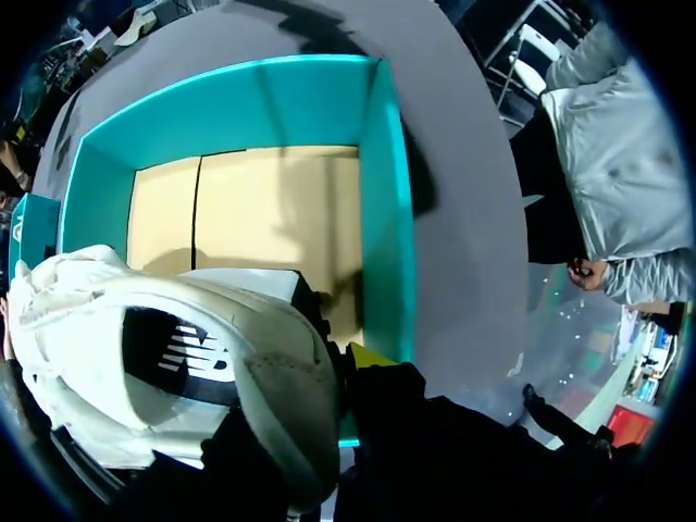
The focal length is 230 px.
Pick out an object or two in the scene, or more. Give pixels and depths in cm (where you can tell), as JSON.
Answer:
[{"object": "shoebox", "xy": [386, 218], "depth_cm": 16.5}, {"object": "shoe", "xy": [174, 370]}]

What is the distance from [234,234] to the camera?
0.847 feet

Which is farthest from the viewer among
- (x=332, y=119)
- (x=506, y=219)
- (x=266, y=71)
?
(x=506, y=219)

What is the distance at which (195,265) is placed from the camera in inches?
9.97

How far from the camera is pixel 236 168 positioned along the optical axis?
0.853 ft

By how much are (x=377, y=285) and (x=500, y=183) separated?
0.282 meters

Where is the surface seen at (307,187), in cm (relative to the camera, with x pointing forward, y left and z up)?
(26.5, 4.0, 8.8)

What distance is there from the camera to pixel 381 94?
0.147m

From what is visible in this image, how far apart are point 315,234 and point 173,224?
20.1 centimetres

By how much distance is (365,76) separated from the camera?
0.492ft

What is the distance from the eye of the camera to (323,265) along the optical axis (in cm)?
26.4

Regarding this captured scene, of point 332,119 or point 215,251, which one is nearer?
point 332,119

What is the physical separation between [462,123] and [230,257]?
15.74 inches

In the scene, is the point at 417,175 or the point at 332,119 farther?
the point at 417,175

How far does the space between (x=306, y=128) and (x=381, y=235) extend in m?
0.155

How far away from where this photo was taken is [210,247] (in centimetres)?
25.6

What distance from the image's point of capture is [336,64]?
136 millimetres

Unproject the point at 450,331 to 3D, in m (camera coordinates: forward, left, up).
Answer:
(0.275, -0.148, -0.095)
